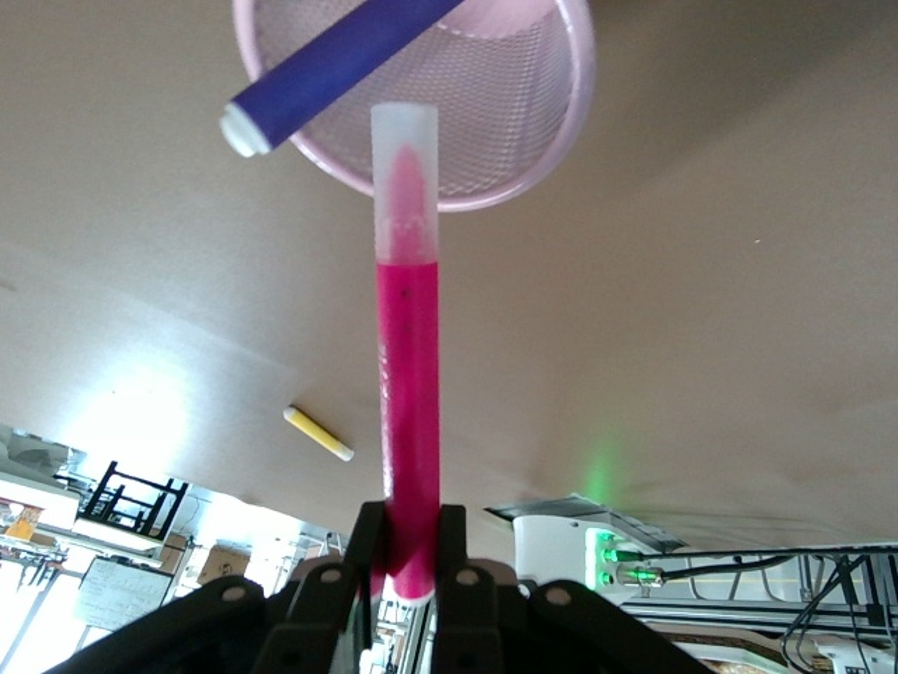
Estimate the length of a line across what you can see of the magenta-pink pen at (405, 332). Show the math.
Physical size ≈ 12.6 cm
Endpoints: (405, 104), (406, 603)
Size in the image = √((406 - 405)² + (603 - 104)²) = 499 px
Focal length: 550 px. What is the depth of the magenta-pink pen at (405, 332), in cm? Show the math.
Depth = focal length · physical size / size in the image = 550 · 12.6 / 499 = 13.9 cm
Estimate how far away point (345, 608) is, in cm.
10.7
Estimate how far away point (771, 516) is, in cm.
60.8
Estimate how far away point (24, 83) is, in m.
0.293
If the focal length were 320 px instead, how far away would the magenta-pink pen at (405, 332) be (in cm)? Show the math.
Depth = focal length · physical size / size in the image = 320 · 12.6 / 499 = 8.1 cm
